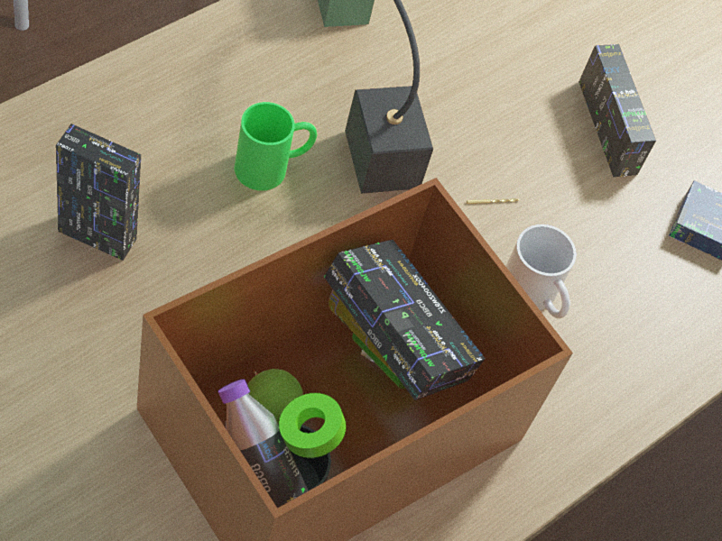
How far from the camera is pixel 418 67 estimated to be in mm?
1805

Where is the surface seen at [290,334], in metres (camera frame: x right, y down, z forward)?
(-0.086, 0.078, 1.769)

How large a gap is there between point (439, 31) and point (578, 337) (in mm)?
515

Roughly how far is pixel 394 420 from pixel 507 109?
52.1 cm

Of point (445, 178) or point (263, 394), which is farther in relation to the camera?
point (445, 178)

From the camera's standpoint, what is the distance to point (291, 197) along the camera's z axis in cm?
189.1

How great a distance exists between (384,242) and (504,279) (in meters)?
0.147

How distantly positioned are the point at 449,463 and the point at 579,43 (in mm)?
753

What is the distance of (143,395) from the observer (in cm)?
164.5

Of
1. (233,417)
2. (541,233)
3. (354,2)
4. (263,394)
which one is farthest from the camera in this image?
(354,2)

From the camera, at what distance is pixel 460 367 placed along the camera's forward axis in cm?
157.6

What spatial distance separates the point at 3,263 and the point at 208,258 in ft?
0.815

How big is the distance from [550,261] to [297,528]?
0.562m

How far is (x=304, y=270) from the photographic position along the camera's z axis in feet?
5.387

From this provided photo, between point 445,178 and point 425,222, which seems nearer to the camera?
point 425,222

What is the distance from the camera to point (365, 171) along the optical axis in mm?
1873

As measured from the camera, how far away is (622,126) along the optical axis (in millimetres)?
1948

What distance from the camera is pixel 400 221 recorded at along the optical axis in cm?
168.9

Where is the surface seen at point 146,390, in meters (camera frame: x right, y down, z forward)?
(-0.239, 0.134, 1.627)

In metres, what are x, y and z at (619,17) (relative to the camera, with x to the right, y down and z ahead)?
(0.381, -0.373, 2.155)

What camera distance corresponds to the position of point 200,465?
1.566 metres

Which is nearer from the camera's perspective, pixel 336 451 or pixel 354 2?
pixel 336 451

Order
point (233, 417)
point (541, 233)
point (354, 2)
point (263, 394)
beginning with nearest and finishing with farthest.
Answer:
1. point (233, 417)
2. point (263, 394)
3. point (541, 233)
4. point (354, 2)
